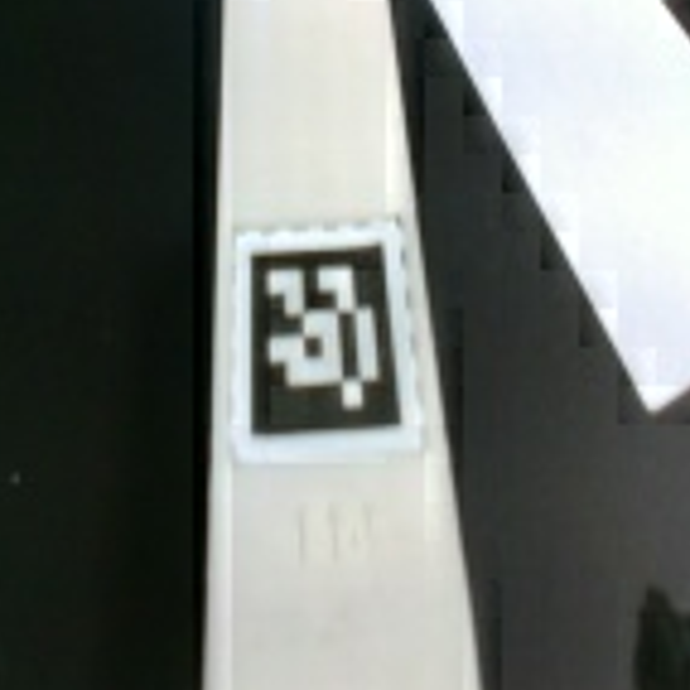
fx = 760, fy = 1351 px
Estimate how far from the lens the spot at pixel (465, 427) is. (in cm) Answer in JSON.

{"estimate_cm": 14.0}

How far away from the viewer does the marker board at (648, 21) sit? (in cm) Answer in JSON.

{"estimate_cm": 19.1}

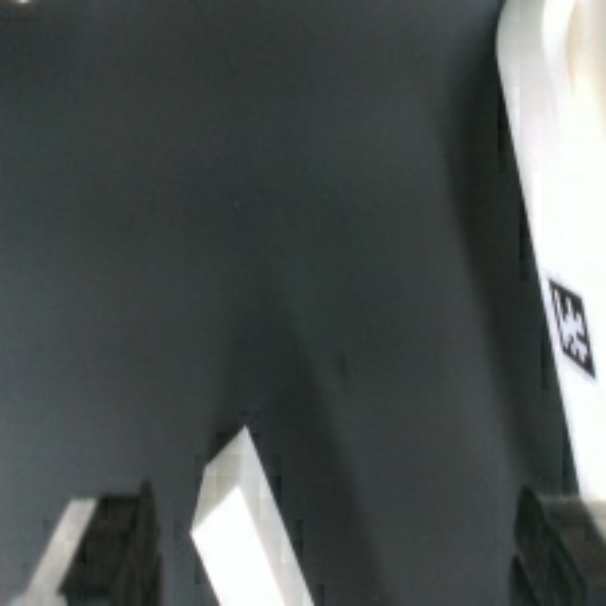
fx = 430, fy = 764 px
Estimate how far from the lens the white leg at (258, 528) is. (in cm) Answer in JSON.

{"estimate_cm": 15.9}

How far away from the viewer does the spot at pixel (234, 250) sit? (in cm) Answer in JSON.

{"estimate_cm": 17.3}

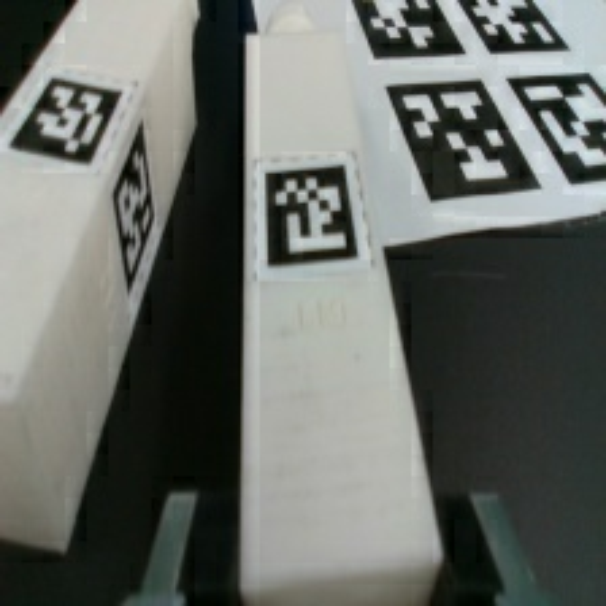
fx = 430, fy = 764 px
Estimate how far from the lens the marker board at (501, 123) is. (in cm) Answer in JSON.

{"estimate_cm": 18.6}

How far away from the viewer does the spot at pixel (166, 234) sit? (in cm) Answer in JSON.

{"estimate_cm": 14.0}

